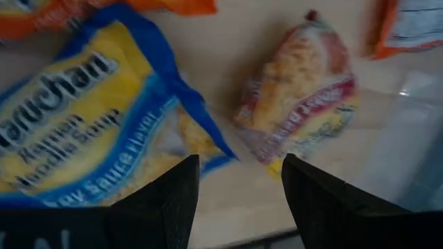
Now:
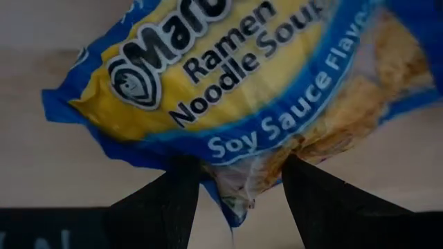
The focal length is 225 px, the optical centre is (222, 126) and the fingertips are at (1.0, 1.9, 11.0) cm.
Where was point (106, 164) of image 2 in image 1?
out of view
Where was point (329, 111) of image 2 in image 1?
[137, 175]
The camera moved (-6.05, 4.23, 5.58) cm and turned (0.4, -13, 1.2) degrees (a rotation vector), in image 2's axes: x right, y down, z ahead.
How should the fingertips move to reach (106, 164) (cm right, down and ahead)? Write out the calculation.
Match in image 1: out of view, so can't triangulate
Estimated depth ≈ 12.4 cm
Right of the camera = (x − centre x) × depth / focal length = (106 − 222) × 12.4 / 225 = -6.4 cm
Down from the camera = (y − centre y) × depth / focal length = (164 − 126) × 12.4 / 225 = 2.1 cm
From the fingertips = (right, down, depth) − fingertips = (-6.4, 2.1, 12.4) − (1.0, 1.9, 11.0) = (-7.4, 0.2, 1.4) cm
Between the fingers? no
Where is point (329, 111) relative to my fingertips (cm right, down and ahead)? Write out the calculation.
Match in image 1: (137, 175)
Lens distortion: small
With the camera's turn undone = (137, 175) rotated by (-0.4, 13, -1.2) degrees = (192, 175)
Parallax in x = 192 − 329 = -137 px
Pixels from centre = 192 − 222 = -30 px
Depth = (focal length × move right − pixels from centre × move ahead) / parallax = (225 × (-6.05) − (-30) × 5.58) / (-137) = (-1361.25 − (-167.4)) / (-137) = -1193.85 / (-137) = 8.7 cm
Right of the camera = (x − centre x) × depth / focal length = (329 − 222) × 8.7 / 225 = 4.1 cm
Down from the camera = (y − centre y) × depth / focal length = (111 − 126) × 8.7 / 225 = -0.6 cm
From the fingertips = (right, down, depth) − fingertips = (4.1, -0.6, 8.7) − (1.0, 1.9, 11.0) = (3.1, -2.5, -2.3) cm
Between the fingers? no
